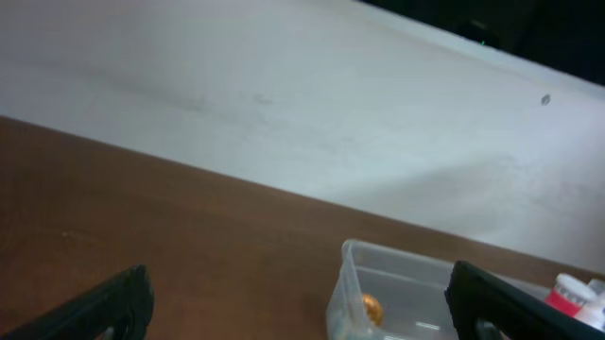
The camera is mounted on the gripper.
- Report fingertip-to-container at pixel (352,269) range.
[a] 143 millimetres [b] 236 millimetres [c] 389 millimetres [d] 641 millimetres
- [b]
